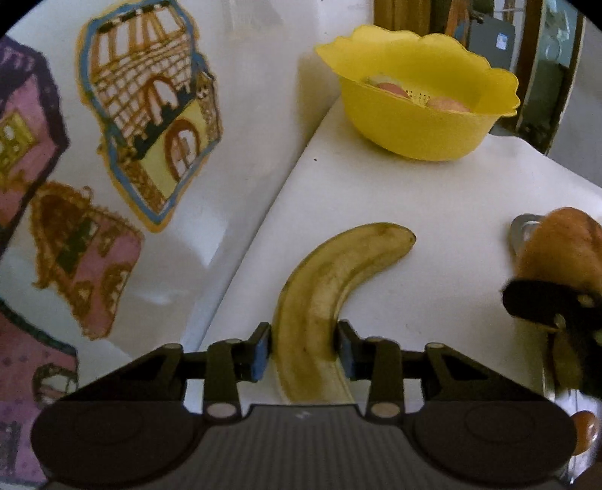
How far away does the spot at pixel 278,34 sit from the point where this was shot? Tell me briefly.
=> Somewhere near 194 mm.
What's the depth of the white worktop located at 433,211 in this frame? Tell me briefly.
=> Its depth is about 251 mm.
